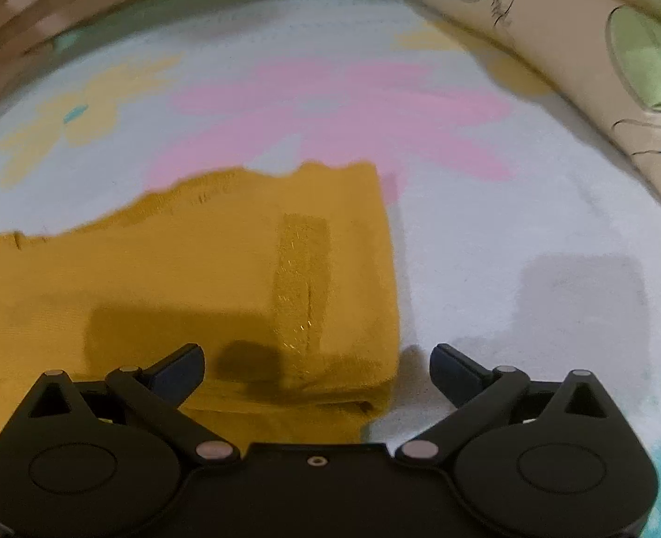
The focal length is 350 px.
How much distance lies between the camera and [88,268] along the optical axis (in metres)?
0.193

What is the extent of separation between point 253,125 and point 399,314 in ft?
0.665

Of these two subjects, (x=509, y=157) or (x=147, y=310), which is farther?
(x=509, y=157)

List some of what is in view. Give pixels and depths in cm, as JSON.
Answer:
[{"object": "mustard-yellow garment", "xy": [203, 279], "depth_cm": 17.6}]

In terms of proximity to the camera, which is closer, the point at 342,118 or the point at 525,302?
the point at 525,302

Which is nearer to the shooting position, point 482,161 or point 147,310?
point 147,310

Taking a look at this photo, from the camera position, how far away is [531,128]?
0.844 ft

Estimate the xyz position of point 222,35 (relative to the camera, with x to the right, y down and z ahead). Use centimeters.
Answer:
(-16.1, -35.4, 41.9)

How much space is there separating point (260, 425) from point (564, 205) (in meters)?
0.243

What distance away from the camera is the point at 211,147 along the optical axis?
0.855ft

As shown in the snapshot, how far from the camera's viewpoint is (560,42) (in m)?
0.204

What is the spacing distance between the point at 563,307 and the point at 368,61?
0.312 m

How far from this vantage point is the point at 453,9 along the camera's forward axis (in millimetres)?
321

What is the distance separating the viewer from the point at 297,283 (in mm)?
170

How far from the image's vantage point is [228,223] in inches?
7.60

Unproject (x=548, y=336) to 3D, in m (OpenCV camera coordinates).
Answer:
(0.119, 0.036, 0.159)

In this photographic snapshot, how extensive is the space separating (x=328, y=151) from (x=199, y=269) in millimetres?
128

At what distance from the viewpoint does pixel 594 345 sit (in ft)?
0.500
